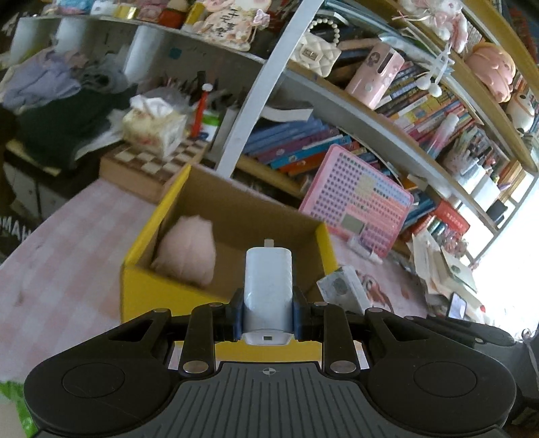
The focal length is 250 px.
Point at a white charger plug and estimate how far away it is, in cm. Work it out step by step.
Pixel: (268, 290)
Endpoints: (243, 293), (292, 293)
Apparent size = 292 − 243 = 49 px
True size ≈ 2.4 cm
Distance from the camera = focal length × true size / apparent size = 250 × 2.4 / 49 = 12.2 cm
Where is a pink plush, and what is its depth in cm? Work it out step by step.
Pixel: (189, 251)
Endpoints: (161, 239), (216, 257)
Apparent size = √((216 − 161)² + (257 − 239)²) = 58 px
True size ≈ 7.5 cm
Distance from the camera = focal length × true size / apparent size = 250 × 7.5 / 58 = 32.3 cm
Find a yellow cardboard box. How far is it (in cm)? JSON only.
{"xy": [145, 285], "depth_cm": 19.2}
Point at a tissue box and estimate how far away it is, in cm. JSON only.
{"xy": [155, 129], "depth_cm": 41.3}
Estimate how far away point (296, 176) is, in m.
0.702
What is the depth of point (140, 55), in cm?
54.0
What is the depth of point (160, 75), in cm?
70.1
